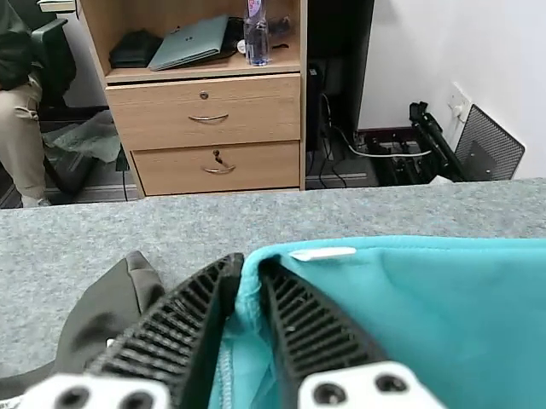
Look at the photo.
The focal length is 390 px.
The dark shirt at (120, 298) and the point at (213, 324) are 9.9 inches apart.
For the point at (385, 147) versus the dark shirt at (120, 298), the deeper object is the point at (385, 147).
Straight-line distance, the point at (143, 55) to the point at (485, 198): 36.9 inches.
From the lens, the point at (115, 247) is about 15.4 inches away.
